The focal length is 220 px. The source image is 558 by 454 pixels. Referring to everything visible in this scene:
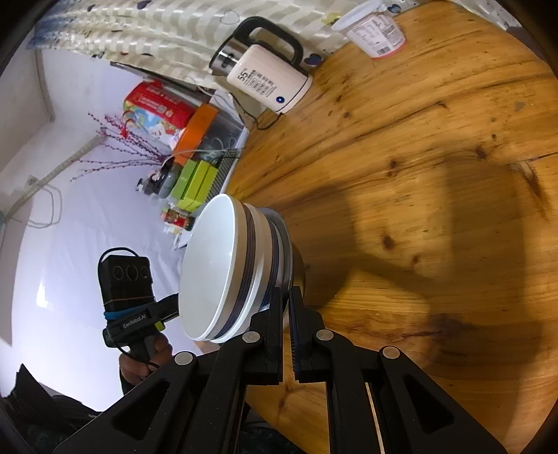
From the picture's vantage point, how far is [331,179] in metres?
0.248

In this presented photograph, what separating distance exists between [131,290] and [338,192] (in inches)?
11.28

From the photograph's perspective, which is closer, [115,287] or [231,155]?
[115,287]

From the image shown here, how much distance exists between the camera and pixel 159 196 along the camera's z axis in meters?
0.737

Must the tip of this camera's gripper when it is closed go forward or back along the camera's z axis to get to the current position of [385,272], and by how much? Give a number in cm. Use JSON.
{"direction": "forward", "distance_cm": 2.3}

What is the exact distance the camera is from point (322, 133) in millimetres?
303

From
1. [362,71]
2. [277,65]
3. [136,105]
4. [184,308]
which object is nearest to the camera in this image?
[184,308]

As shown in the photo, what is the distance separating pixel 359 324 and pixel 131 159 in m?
1.282

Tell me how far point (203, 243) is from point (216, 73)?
49.2 cm

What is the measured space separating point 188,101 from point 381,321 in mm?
996

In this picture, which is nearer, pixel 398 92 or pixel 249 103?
pixel 398 92

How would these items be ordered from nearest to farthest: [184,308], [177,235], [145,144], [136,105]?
[184,308]
[136,105]
[145,144]
[177,235]

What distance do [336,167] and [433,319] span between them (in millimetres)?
201

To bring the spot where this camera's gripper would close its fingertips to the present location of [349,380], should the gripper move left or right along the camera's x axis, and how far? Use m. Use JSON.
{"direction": "right", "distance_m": 0.020}

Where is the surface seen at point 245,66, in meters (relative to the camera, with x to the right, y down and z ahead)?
(-0.076, -0.387, 0.370)

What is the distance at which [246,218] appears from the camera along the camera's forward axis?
0.128 meters

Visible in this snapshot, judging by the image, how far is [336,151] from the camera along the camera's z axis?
259mm

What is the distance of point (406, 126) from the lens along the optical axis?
173 millimetres

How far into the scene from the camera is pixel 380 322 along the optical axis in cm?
13.9

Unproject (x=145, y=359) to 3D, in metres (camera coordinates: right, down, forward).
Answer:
(-0.167, 0.154, 0.198)

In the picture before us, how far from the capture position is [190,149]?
2.386 ft

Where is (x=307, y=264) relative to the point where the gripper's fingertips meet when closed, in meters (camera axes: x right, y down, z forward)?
(0.030, -0.006, 0.101)

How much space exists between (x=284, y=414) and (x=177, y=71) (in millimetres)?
868

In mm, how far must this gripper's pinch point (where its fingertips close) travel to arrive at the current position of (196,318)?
73

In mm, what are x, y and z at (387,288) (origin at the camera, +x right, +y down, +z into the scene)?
(84, 39, 146)

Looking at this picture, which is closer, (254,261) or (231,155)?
(254,261)

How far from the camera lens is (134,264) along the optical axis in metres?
0.248
